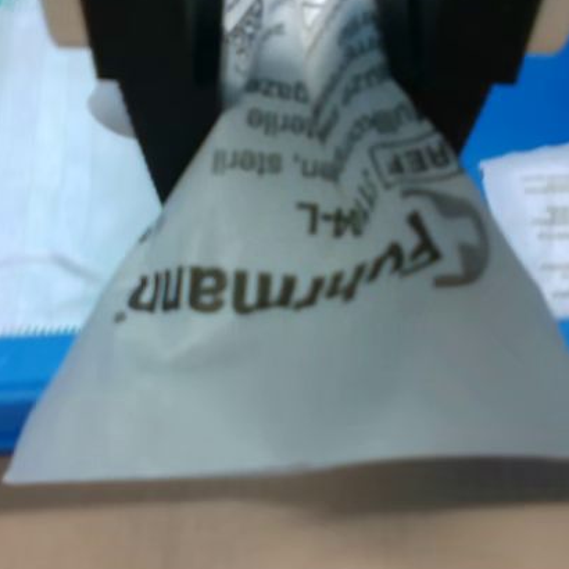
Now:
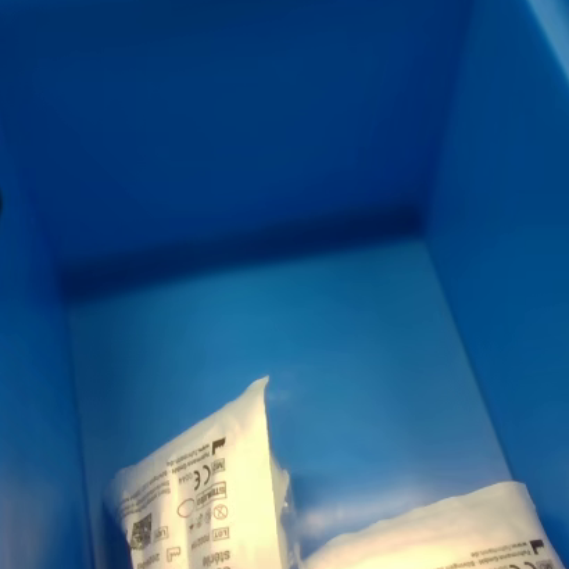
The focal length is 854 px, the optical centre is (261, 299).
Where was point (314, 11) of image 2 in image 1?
out of view
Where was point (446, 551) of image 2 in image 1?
out of view
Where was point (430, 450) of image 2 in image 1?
out of view
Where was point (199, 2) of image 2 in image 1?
out of view
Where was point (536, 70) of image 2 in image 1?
out of view
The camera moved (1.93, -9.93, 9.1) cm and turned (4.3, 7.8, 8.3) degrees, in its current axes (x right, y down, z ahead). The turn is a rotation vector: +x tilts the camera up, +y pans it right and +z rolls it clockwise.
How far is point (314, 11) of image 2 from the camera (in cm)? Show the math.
In image 1: out of view, so can't triangulate
Depth by eye ≈ 22.8 cm
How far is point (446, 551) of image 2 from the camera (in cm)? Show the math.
In image 1: out of view, so can't triangulate
Depth by eye ≈ 21.8 cm
